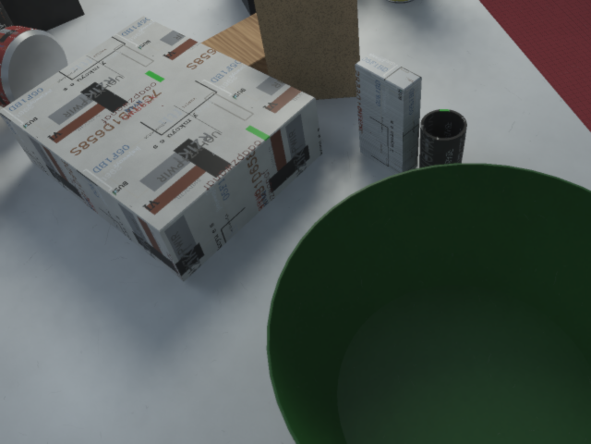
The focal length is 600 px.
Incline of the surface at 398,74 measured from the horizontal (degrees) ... 0
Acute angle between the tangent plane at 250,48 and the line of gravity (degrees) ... 90
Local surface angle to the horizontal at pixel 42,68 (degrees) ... 90
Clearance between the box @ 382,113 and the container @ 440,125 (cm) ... 0.3
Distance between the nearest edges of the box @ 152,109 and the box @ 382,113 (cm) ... 3.4
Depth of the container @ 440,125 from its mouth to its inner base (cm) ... 5.7
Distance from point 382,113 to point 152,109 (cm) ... 19.4
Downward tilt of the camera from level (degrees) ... 51
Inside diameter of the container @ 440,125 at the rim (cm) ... 3.1
